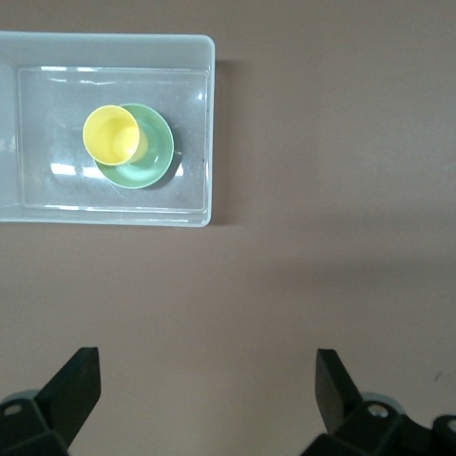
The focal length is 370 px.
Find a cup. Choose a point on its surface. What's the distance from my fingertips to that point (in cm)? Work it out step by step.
Where the fingertips would meet: pixel (207, 371), depth ≈ 16.4 cm
Cup: pixel (115, 140), depth ≈ 51.9 cm
Forward = object depth − fingertip depth = 51.9 − 16.4 = 35.5 cm
Right of the fingertips ≈ -15.3 cm
Down from the fingertips ≈ -19.2 cm
Total distance = √(forward² + right² + down²) = √(35.5² + (-15.3)² + (-19.2)²) = 43.2 cm
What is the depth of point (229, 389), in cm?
60.9
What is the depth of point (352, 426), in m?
0.098
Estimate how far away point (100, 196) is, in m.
0.580
